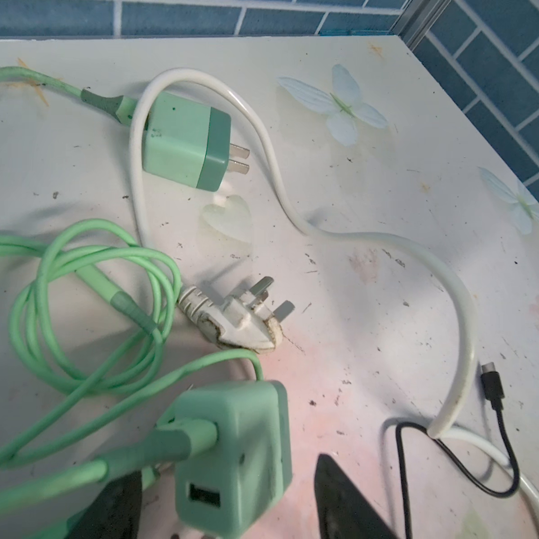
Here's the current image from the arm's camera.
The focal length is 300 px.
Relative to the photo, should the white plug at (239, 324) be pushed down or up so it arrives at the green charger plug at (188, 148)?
Up.
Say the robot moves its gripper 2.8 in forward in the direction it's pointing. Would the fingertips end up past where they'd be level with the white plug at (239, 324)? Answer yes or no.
Yes.
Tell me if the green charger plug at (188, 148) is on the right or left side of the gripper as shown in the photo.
Left.
